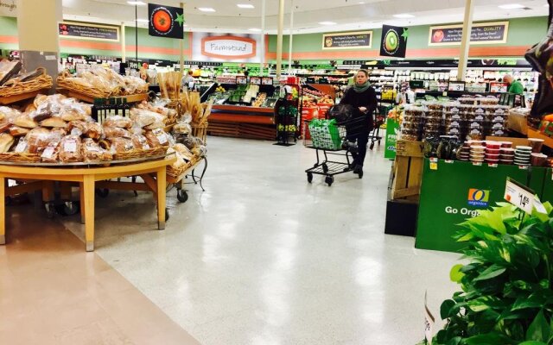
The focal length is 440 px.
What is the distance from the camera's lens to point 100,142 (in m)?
3.74

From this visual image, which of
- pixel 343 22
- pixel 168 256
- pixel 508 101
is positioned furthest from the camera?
pixel 343 22

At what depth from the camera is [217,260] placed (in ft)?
11.2

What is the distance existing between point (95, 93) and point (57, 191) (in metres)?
1.09

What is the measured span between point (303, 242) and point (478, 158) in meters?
1.58

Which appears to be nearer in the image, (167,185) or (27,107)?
(27,107)

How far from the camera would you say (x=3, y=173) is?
11.3 feet

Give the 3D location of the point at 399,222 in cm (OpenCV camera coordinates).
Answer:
(115, 46, 415)

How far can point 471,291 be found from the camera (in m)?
1.15

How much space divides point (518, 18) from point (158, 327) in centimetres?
1717

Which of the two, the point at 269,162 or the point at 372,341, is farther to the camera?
the point at 269,162

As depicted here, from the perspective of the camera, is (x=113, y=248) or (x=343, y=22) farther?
(x=343, y=22)

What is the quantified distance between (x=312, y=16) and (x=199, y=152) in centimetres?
1451

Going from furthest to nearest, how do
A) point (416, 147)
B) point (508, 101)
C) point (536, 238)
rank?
point (508, 101) → point (416, 147) → point (536, 238)

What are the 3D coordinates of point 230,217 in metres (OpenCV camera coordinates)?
(-0.47, 0.46, 4.52)

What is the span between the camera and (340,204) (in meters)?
5.18

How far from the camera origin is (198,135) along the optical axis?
607 cm

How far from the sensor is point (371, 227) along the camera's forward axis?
4367mm

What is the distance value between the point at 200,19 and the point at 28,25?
17117 millimetres

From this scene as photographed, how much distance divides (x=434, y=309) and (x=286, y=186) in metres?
4.39

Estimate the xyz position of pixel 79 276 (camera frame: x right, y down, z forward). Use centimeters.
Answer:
(-134, 71, 303)

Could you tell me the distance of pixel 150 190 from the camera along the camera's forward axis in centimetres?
435

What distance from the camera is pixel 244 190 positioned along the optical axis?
5.71 metres
